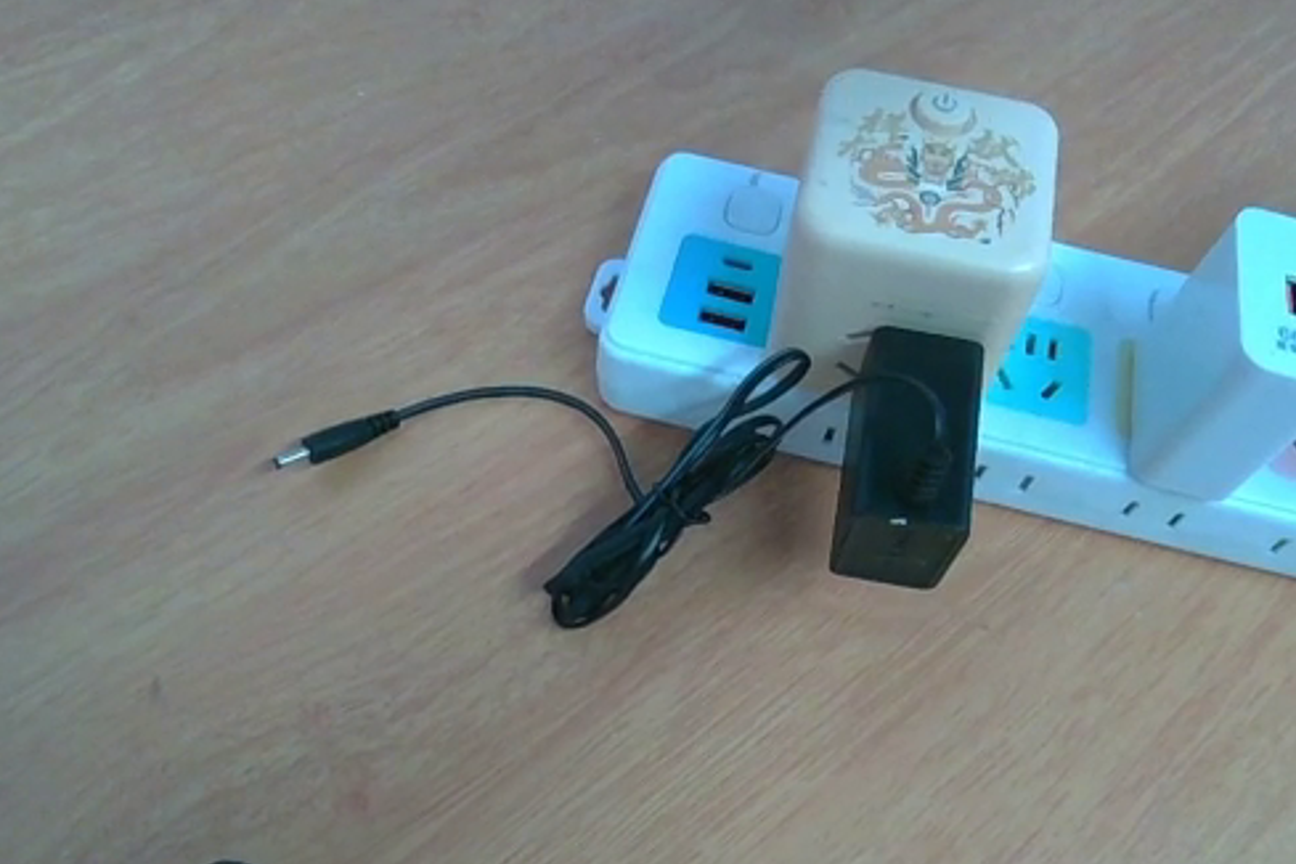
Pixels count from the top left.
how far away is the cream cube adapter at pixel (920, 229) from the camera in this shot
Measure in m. 0.221 meters from the camera.
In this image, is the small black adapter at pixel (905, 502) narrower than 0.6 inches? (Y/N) N.
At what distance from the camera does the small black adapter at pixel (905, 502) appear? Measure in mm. The depth is 218 millimeters.
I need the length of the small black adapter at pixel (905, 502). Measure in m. I'd guess 0.057 meters.
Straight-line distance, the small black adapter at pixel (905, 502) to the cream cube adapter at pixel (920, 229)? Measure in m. 0.059 meters
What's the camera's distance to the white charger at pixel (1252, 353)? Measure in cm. About 22.4 centimeters from the camera.
